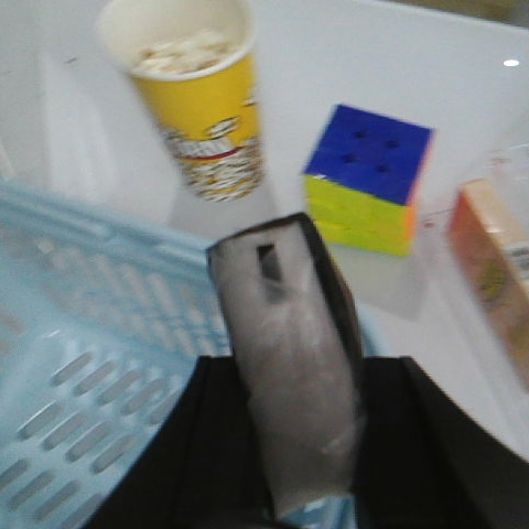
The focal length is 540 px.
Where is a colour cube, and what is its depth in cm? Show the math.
Location: (363, 170)
Endpoints: (351, 244), (378, 115)
Size in the image = sqrt((378 - 351)**2 + (244 - 115)**2) = 132 px
Real size ~ 11.7 cm
Distance = focal length * real size / size in the image = 540 * 11.7 / 132 = 47.9 cm
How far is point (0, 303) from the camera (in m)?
0.410
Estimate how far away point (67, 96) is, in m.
0.623
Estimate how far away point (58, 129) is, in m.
0.598
